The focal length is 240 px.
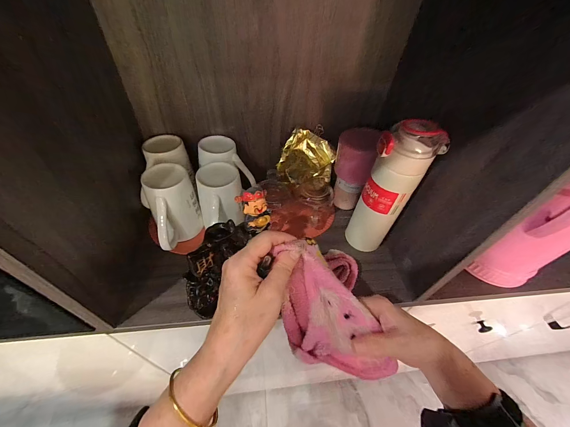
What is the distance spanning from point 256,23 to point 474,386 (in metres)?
0.51

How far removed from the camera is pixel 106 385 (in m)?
1.07

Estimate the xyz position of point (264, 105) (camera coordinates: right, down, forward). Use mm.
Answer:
(-36, -189, 427)

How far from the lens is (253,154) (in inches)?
19.40

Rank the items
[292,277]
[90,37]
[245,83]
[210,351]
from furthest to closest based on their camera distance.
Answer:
1. [245,83]
2. [90,37]
3. [292,277]
4. [210,351]

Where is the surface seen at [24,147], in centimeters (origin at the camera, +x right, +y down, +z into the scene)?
(-23.0, -5.8, 21.5)

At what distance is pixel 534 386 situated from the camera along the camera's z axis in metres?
1.10

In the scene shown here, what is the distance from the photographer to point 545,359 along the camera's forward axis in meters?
1.15

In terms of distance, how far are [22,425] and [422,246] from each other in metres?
1.43

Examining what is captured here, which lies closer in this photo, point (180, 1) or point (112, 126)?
point (180, 1)

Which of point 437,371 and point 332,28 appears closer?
point 437,371

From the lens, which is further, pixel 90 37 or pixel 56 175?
pixel 90 37

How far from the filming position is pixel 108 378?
1088 millimetres

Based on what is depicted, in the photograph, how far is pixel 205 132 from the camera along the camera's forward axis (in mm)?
448

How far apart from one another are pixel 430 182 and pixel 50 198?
448mm

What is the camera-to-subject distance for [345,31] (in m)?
0.36

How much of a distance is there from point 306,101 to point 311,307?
0.34m

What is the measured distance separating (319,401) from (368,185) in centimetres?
105.8

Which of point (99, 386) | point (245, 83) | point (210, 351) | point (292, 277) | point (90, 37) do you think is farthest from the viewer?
point (99, 386)

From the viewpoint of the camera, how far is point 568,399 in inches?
43.37

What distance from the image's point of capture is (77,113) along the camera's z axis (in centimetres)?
28.6

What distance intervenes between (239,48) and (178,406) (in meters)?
0.43

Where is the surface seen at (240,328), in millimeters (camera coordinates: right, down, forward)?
(-35, 91, 193)
